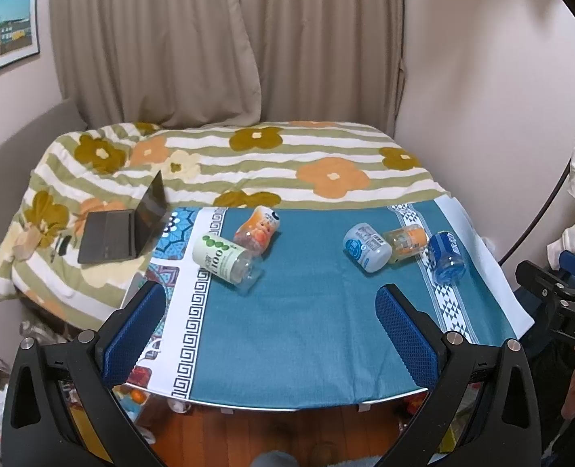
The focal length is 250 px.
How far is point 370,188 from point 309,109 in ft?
2.670

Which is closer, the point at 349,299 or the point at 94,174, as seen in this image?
the point at 349,299

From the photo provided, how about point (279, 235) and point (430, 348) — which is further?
point (279, 235)

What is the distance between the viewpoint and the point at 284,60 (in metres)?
1.180

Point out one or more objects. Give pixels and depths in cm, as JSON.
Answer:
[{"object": "open laptop", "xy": [124, 230], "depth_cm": 74.4}, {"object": "white-blue cup", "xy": [367, 248], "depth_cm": 40.3}, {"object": "green-label cup", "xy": [225, 262], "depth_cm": 37.4}, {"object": "flowered striped cover", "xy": [233, 163], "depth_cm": 102.2}, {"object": "orange cartoon cup", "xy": [258, 230], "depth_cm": 42.4}, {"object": "blue tablecloth", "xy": [298, 329], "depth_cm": 35.8}]

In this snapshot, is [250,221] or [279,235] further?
[279,235]

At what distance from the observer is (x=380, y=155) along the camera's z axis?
3.613 feet

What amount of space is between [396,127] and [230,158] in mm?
1091

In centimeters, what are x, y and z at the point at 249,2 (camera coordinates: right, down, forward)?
(-17.2, -117.9, 85.4)

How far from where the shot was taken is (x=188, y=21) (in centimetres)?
88.2

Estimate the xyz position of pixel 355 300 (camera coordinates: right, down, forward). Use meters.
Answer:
(0.112, 0.111, 0.393)

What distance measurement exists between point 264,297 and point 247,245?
0.301 ft

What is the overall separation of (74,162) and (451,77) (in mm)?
1821

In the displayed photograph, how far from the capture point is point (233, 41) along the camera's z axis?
95.9cm

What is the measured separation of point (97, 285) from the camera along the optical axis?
587mm

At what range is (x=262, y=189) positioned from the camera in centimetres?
90.5

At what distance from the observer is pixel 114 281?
1.982ft

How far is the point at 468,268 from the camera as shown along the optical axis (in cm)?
42.2
